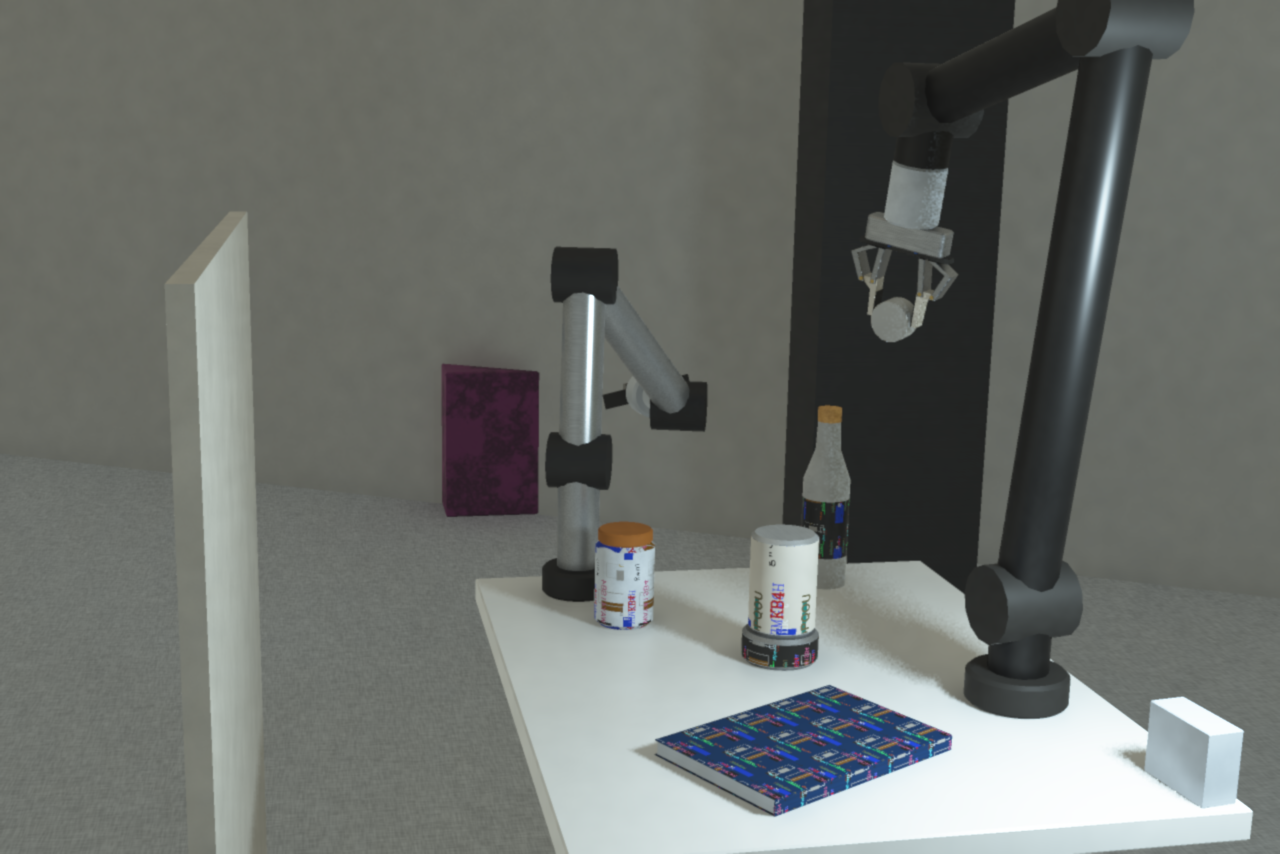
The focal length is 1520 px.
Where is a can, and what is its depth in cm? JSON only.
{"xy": [779, 650], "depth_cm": 164.5}
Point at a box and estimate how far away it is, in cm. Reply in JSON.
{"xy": [1193, 752], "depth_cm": 134.7}
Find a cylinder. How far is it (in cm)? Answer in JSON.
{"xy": [892, 319], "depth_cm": 176.8}
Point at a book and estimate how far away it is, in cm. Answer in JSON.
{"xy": [802, 748], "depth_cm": 141.2}
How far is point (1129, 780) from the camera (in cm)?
139.5
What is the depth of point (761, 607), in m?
1.652
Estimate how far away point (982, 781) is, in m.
1.386
